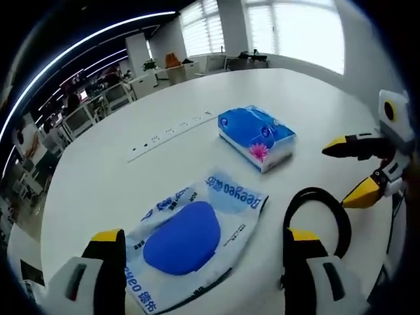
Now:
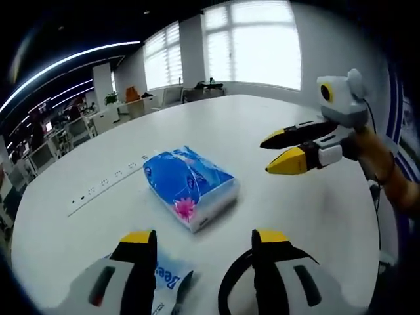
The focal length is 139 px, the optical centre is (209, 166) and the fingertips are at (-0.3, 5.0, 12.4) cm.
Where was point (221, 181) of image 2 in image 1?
[287, 134]
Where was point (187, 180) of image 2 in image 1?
[262, 129]
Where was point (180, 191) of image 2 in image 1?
[254, 138]
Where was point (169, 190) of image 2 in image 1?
[244, 137]
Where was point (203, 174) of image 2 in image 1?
[274, 126]
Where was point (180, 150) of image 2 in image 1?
[252, 108]
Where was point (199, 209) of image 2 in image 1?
[271, 153]
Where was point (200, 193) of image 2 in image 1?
[274, 139]
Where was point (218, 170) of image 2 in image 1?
[284, 126]
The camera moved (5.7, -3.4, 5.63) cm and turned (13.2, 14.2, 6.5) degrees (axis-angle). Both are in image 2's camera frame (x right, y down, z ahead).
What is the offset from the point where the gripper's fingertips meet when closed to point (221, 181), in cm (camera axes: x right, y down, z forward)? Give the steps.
In image 1: (287, 134)
Lens distortion: too large to triangulate
Estimated depth ≈ 17.6 cm
Right of the camera = (x - centre x) * depth / focal length = (221 - 209) * 17.6 / 139 = 1.5 cm
Down from the camera = (y - centre y) * depth / focal length = (181 - 166) * 17.6 / 139 = 1.9 cm
From the fingertips = (right, down, depth) - fingertips = (1.5, 1.9, 17.6) - (-0.3, 5.0, 12.4) = (1.8, -3.1, 5.2) cm
Between the fingers? no
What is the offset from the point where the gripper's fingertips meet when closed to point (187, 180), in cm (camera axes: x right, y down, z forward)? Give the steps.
In image 1: (262, 129)
Lens distortion: too large to triangulate
Estimated depth ≈ 18.0 cm
Right of the camera = (x - centre x) * depth / focal length = (187 - 209) * 18.0 / 139 = -2.8 cm
Down from the camera = (y - centre y) * depth / focal length = (180 - 166) * 18.0 / 139 = 1.8 cm
From the fingertips = (right, down, depth) - fingertips = (-2.8, 1.8, 18.0) - (-0.3, 5.0, 12.4) = (-2.5, -3.2, 5.6) cm
Between the fingers? no
